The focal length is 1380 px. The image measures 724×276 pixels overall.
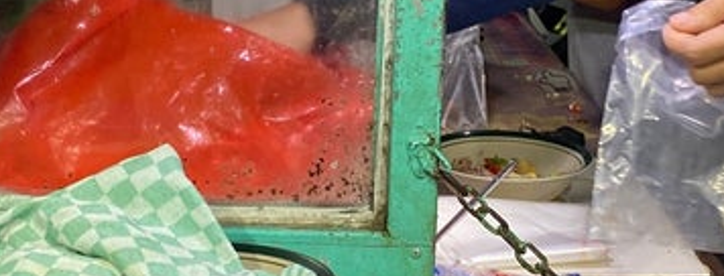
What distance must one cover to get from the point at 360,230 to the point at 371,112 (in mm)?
111

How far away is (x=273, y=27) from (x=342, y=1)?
3.6 inches

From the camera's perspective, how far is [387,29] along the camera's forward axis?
1.25 meters

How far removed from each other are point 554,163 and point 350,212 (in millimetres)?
1076

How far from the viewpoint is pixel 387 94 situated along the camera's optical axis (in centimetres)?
126

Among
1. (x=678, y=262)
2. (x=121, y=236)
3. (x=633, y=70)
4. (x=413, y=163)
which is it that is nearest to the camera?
(x=121, y=236)

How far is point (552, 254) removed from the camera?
1.87 m

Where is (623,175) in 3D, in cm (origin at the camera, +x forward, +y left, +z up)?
(211, -40, -6)

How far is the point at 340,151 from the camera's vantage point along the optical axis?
1.30 meters

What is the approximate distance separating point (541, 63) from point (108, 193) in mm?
2066

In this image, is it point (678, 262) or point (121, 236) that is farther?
point (678, 262)

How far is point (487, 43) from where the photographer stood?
10.9 feet

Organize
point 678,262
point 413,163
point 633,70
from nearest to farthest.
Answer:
point 413,163 → point 678,262 → point 633,70

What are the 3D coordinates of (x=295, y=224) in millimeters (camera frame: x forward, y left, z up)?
(1296, 62, -81)

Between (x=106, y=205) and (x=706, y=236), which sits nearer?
(x=106, y=205)

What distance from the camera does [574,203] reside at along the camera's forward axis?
2.15 metres

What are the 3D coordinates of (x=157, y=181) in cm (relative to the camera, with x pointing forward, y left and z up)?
(115, 17, -4)

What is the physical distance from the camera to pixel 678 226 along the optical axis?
2.06 meters

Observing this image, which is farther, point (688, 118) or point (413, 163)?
point (688, 118)

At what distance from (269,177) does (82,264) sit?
0.94ft

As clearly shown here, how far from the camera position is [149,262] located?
106 centimetres

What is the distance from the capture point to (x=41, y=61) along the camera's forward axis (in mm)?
1338

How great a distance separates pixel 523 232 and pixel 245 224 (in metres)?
0.75
